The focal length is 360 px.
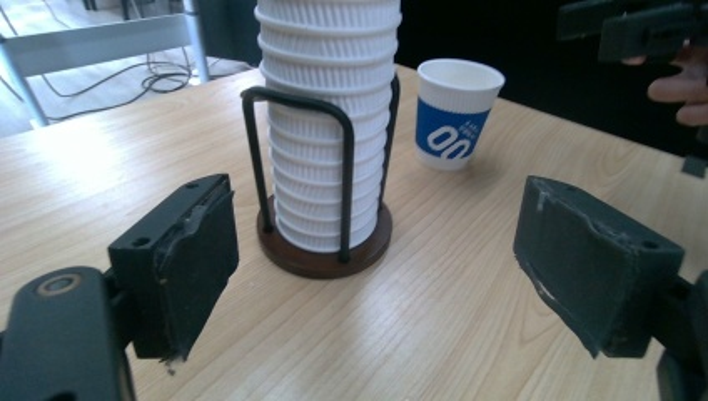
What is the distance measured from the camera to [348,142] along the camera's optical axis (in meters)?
0.20

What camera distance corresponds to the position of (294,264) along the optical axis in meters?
0.25

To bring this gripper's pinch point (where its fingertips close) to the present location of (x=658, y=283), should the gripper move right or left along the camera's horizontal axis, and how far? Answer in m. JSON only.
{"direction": "right", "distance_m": 0.051}

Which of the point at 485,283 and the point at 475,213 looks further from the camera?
the point at 475,213

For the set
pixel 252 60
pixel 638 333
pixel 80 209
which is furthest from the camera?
pixel 252 60

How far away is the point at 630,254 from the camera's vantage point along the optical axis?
0.216 ft

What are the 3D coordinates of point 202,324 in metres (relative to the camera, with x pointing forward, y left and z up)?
(0.084, 0.035, -0.029)

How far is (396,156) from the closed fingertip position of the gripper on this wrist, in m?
0.29

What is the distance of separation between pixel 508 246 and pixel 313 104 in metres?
0.20

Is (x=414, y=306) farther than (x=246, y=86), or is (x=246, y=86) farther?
(x=246, y=86)

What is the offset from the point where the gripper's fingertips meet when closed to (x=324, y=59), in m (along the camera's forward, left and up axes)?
(0.068, 0.019, 0.064)

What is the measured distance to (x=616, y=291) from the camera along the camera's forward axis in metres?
0.07

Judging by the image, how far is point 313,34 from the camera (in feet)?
0.55

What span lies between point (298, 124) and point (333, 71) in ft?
0.12

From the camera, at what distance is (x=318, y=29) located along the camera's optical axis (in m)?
0.17

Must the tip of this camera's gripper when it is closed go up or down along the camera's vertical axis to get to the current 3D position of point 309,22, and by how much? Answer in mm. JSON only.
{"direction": "up", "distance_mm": 78}

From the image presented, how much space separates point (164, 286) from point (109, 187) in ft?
1.03

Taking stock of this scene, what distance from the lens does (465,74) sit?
1.189 ft

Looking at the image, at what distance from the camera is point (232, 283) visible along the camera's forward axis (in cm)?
25.0

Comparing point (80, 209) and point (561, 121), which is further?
point (561, 121)

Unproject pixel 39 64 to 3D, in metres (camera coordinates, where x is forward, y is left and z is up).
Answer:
(1.378, 1.205, 0.522)

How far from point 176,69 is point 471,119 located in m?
2.25

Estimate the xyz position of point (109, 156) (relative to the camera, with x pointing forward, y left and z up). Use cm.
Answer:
(36.1, 24.5, 4.5)

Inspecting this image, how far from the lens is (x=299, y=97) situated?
0.607 feet

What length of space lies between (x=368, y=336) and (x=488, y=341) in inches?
2.99

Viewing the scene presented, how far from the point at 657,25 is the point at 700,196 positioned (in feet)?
0.87

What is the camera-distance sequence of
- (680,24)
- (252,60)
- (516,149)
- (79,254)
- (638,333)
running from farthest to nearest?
(252,60) → (516,149) → (79,254) → (680,24) → (638,333)
